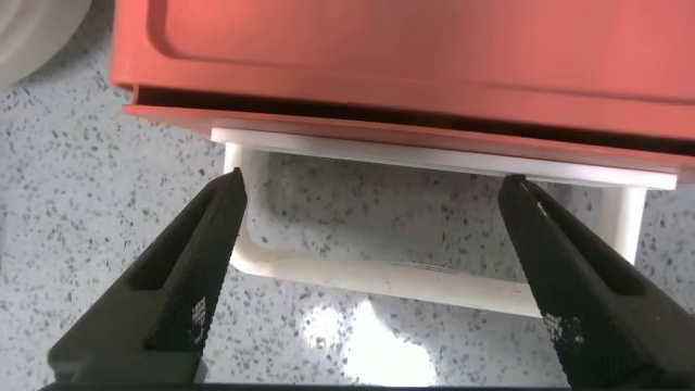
The spot at pixel (642,40) to the spot at pixel (215,115), how far, in millimeters? Number only. 113
What's the distance to the spot at pixel (66,229) from the camera position, in millimeters? Number only. 192
the spot at pixel (406,335) further than 300 millimetres from cam
Write 1 for yes and 0 for no. 0
Can you tell me which is farther away, the spot at pixel (17,61) or the spot at pixel (430,42)? spot at pixel (17,61)
What depth would a depth sensor at the camera report for the spot at pixel (215,115), in millimeters? Number only. 100
